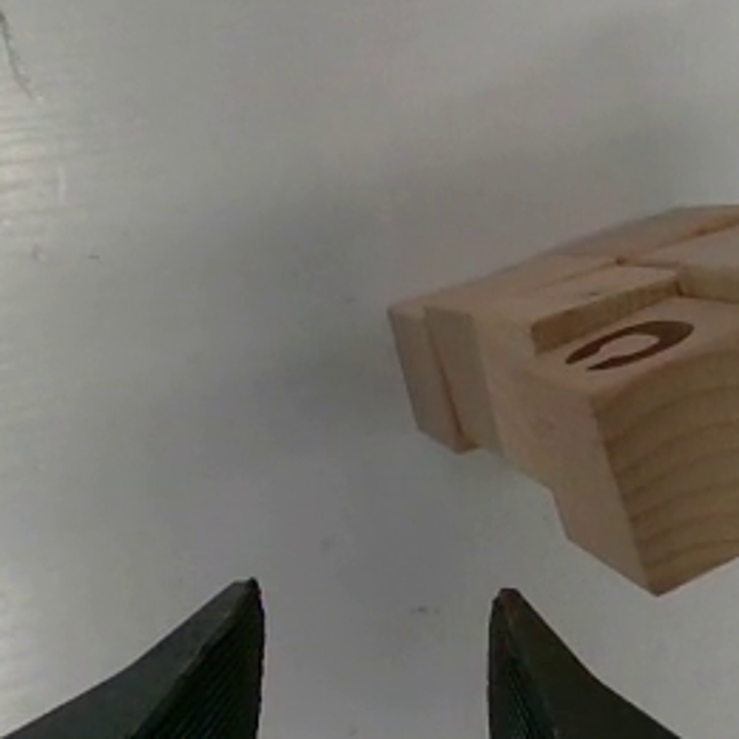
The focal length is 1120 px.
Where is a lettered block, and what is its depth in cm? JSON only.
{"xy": [666, 427], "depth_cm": 14.3}
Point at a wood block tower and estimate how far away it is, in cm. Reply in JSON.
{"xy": [686, 365], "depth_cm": 14.2}
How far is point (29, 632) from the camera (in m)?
0.245
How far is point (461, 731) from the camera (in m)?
0.279
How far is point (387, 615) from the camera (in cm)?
26.7
